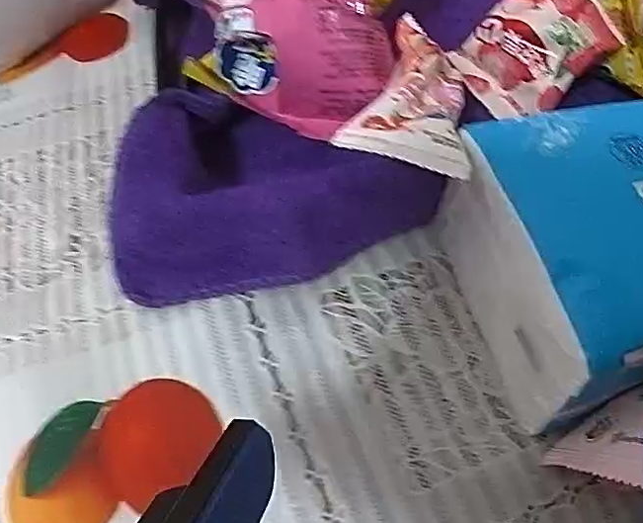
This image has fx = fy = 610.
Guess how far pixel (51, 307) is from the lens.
about 21.4 cm
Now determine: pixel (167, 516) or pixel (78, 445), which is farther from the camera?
pixel (78, 445)
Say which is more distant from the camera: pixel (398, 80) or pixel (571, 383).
pixel (398, 80)
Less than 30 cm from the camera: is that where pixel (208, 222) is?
yes
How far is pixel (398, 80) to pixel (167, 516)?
about 16.6 cm
